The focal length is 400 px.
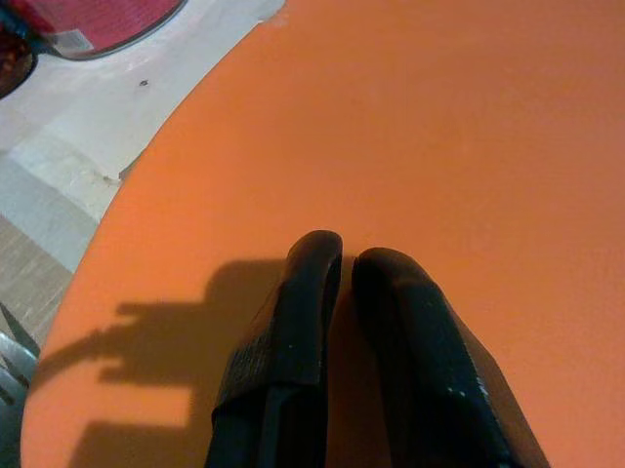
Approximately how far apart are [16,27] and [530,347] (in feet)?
1.082

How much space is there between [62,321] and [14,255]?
0.058 metres

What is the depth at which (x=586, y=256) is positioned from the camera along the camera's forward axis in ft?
0.327

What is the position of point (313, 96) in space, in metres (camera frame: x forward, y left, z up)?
(0.147, 0.002, 0.050)

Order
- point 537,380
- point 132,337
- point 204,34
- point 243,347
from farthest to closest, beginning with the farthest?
point 204,34, point 132,337, point 537,380, point 243,347

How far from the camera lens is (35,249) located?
0.158 meters

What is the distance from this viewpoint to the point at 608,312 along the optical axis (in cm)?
9.3

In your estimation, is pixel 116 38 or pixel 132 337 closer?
pixel 132 337

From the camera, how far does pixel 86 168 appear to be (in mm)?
183

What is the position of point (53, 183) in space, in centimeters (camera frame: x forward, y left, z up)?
(18.3, 12.6, 2.2)

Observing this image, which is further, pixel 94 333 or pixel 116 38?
pixel 116 38

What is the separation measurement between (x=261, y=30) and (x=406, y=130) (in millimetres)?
97

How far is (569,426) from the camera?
3.31 inches

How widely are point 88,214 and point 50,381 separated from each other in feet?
0.242

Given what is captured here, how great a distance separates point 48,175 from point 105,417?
0.138 meters

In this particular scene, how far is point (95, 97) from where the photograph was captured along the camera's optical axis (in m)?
0.220

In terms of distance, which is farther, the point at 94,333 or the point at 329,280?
the point at 94,333

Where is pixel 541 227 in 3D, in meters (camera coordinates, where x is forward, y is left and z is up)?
(0.106, -0.060, 0.001)

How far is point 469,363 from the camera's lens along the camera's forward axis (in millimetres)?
61

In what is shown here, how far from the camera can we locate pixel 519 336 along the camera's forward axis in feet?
0.310

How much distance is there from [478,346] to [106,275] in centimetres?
11.7

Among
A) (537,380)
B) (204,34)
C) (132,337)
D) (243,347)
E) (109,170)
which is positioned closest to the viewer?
(243,347)

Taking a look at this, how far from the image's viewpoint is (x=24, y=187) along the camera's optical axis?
0.187 meters
